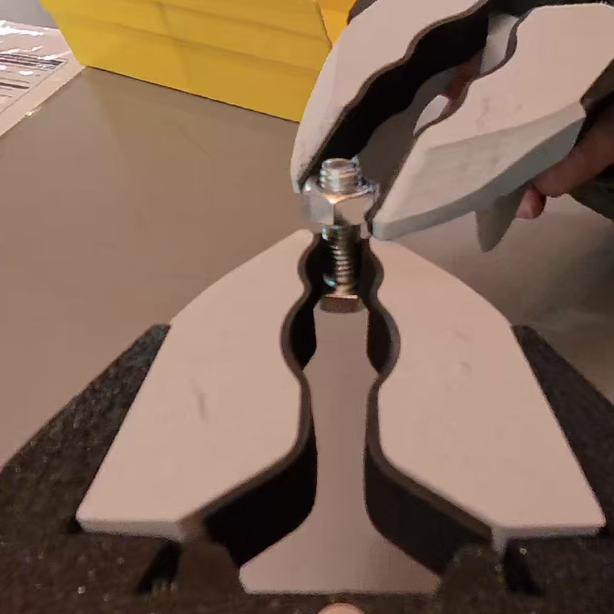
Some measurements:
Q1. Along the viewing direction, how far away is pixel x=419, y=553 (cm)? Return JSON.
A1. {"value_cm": 7.4}

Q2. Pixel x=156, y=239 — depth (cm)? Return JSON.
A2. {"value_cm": 34.0}

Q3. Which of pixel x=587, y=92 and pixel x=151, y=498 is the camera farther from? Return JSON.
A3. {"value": "pixel x=587, y=92"}

